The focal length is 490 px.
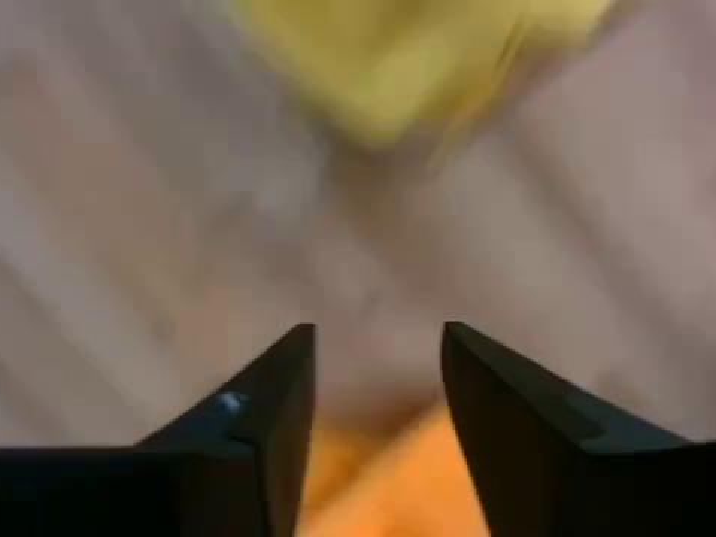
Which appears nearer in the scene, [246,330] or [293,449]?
[293,449]

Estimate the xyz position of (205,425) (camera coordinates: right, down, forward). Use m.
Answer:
(-0.019, 0.020, 0.061)

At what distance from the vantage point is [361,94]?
0.644 feet

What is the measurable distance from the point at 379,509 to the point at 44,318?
0.732 feet

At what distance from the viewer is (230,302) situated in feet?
0.92

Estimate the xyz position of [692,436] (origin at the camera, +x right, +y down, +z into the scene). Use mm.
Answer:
(192, 96, 281)

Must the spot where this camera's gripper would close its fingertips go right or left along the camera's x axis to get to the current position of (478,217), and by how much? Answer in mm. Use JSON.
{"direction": "right", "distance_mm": 57}

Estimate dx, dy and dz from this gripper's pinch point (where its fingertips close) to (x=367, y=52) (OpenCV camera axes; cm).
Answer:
(-0.4, -10.5, 8.6)

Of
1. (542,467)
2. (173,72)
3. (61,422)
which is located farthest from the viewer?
(61,422)

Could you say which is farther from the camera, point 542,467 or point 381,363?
point 381,363

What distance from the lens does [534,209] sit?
10.37 inches

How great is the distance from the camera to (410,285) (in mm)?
273

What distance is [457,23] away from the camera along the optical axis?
0.19m

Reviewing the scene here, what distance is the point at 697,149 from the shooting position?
0.26 meters

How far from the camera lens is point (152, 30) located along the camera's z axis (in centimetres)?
25.5

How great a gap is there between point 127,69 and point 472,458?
265mm

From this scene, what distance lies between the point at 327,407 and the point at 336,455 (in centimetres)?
2.9

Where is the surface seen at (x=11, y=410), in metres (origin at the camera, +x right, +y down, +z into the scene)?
(-0.218, 0.090, 0.298)

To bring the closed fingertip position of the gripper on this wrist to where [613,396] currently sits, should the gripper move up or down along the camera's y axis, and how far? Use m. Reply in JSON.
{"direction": "down", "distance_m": 0.054}

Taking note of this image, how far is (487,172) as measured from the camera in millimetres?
261

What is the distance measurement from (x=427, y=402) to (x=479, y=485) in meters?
0.20

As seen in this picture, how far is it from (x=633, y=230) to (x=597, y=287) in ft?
0.12

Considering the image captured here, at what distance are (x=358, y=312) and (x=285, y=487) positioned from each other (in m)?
0.20

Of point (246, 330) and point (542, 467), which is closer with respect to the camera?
point (542, 467)

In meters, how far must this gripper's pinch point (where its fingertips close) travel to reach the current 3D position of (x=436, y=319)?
0.17

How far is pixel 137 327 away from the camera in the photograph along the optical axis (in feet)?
0.93

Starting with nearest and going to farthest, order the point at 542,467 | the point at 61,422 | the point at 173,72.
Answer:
the point at 542,467, the point at 173,72, the point at 61,422
